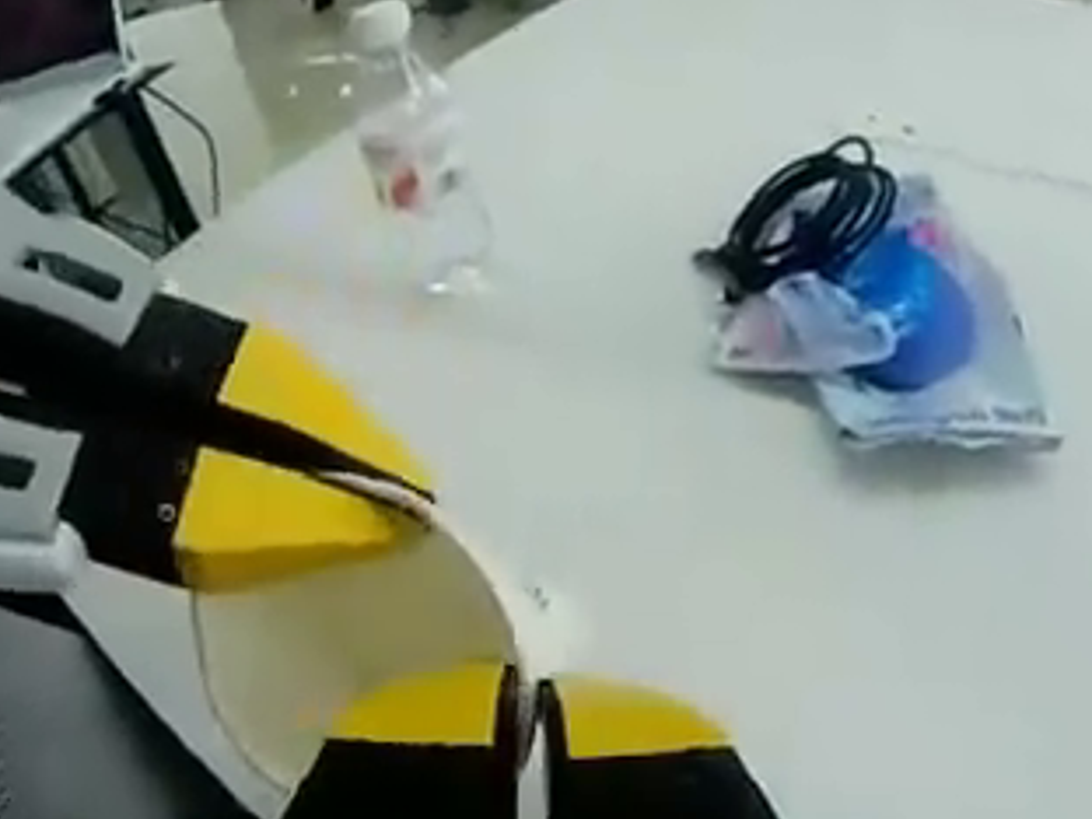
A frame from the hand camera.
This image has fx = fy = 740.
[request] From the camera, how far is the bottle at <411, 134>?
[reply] Approx. 0.386 m
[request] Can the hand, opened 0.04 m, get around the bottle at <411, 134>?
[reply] No
